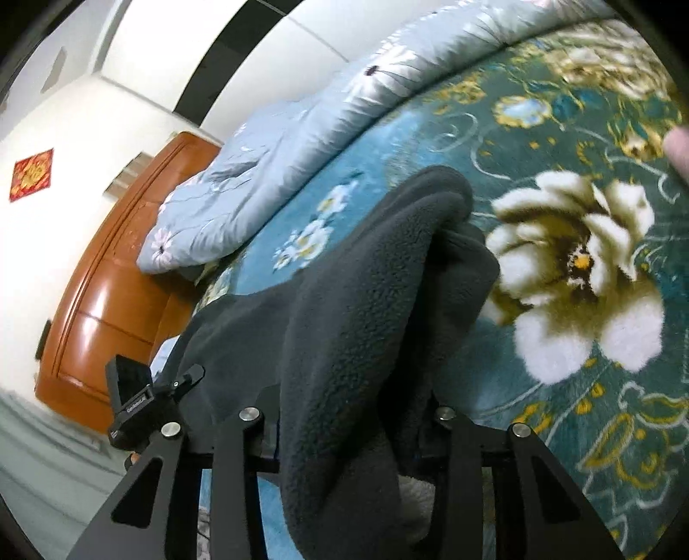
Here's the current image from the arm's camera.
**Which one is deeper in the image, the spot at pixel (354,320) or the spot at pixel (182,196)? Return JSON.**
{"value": "spot at pixel (182,196)"}

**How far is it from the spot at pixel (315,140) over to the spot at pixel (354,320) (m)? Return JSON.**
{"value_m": 0.545}

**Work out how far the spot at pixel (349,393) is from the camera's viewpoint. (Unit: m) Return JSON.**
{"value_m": 0.069}

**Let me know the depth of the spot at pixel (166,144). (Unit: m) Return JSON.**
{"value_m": 1.276}

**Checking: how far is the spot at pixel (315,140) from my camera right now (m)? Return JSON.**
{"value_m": 0.495}

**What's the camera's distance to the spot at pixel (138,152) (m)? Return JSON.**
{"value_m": 1.113}

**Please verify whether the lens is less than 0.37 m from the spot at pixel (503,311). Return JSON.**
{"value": true}

